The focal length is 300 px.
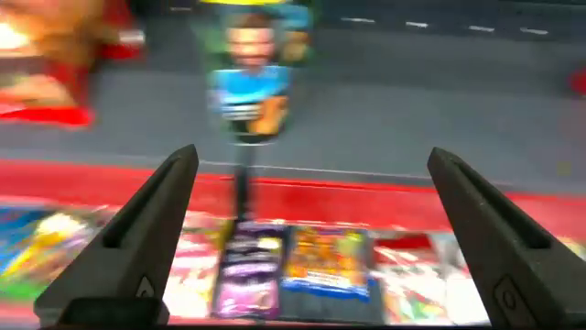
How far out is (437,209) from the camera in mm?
250

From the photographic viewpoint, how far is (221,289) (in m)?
0.572

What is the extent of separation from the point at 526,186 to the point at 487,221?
0.211 m

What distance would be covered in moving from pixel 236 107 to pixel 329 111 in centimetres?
10.7

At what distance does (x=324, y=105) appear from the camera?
12.34 inches

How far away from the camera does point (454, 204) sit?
11.0 cm

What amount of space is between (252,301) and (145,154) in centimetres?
40.0

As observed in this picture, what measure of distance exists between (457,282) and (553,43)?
0.438 metres

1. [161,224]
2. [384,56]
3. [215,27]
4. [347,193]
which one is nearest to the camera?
[161,224]

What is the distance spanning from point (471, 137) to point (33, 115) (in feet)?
1.355

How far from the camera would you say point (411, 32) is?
1.474ft

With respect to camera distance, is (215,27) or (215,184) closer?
(215,27)

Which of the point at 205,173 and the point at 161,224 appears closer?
the point at 161,224

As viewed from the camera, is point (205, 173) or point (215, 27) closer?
point (215, 27)

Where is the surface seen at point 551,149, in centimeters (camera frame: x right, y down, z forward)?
(24.5, -2.0, 28.5)

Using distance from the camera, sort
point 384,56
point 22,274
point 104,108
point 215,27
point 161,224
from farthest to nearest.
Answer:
point 22,274 > point 384,56 > point 104,108 > point 215,27 > point 161,224

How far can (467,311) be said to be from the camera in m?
0.572

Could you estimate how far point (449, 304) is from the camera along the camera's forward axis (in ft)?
1.892

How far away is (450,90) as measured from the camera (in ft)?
1.140

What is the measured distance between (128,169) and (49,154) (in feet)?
0.227

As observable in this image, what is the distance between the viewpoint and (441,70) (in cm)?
37.9

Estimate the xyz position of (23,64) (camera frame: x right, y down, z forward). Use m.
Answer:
(-0.236, -0.093, 0.262)

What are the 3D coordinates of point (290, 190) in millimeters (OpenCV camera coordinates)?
(-2, 16, 245)
